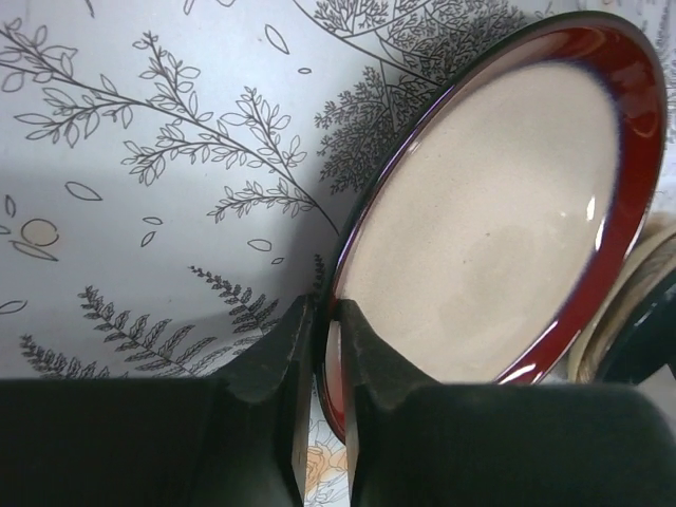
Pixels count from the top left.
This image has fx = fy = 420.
Question: Work out whether the spot at (x=590, y=191) or the spot at (x=32, y=27) is the more distant one.
[1] the spot at (x=590, y=191) [2] the spot at (x=32, y=27)
Answer: [1]

Question: How far back from the lens is the spot at (x=277, y=350)?
[1] 3 inches [2] 5 inches [3] 4 inches
Answer: [3]

Question: Which has more distance from the camera: the spot at (x=22, y=202) or the spot at (x=434, y=455)?
[1] the spot at (x=22, y=202) [2] the spot at (x=434, y=455)
Answer: [1]

Question: Next, the distance between the spot at (x=22, y=202) and the spot at (x=277, y=350).
[1] 3 inches [2] 4 inches
Answer: [1]

Question: Which is the more distant of the spot at (x=73, y=356) and the spot at (x=490, y=247)?
[1] the spot at (x=490, y=247) [2] the spot at (x=73, y=356)
Answer: [1]

